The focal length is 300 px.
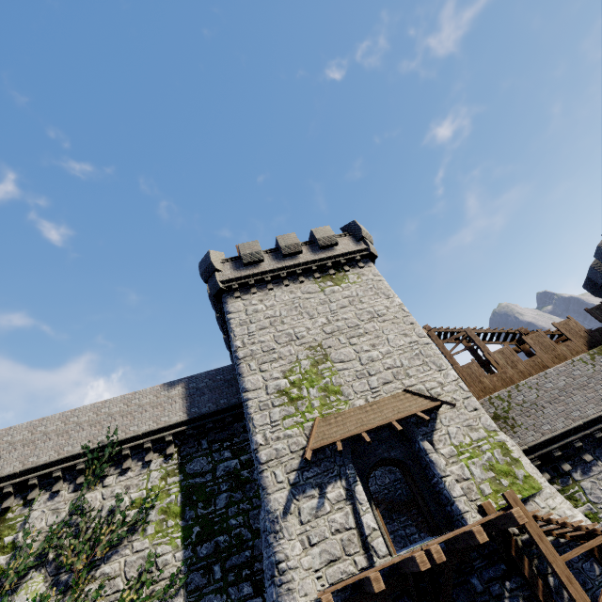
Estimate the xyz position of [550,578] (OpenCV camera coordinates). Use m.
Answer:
(7.58, 8.44, 9.14)

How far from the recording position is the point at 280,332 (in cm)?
1593

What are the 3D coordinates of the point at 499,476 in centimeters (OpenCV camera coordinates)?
(733, 649, 1114)

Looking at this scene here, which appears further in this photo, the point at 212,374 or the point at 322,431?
the point at 212,374

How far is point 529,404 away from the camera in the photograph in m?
14.5

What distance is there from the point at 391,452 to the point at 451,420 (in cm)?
285

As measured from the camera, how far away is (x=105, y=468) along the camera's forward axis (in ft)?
46.8

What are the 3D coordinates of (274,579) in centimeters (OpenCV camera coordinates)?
(-85, 880, 950)

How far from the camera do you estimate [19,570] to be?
11.6 m

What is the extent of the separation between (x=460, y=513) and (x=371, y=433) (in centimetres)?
398

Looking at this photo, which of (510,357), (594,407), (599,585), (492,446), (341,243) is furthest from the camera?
(341,243)

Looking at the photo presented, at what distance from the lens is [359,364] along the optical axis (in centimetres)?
1450

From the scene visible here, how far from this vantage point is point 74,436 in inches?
588

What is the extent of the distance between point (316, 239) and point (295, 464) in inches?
526

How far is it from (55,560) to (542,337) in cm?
2501

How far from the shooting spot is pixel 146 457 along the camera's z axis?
14.5 metres

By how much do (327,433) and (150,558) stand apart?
28.0ft

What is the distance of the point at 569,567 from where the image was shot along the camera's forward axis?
30.4ft

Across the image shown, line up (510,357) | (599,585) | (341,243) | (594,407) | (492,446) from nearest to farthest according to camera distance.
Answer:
(599,585), (492,446), (594,407), (510,357), (341,243)

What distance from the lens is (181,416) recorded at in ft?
50.9

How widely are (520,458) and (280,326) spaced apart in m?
11.6

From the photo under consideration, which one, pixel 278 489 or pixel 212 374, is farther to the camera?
pixel 212 374

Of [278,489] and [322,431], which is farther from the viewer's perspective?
[322,431]
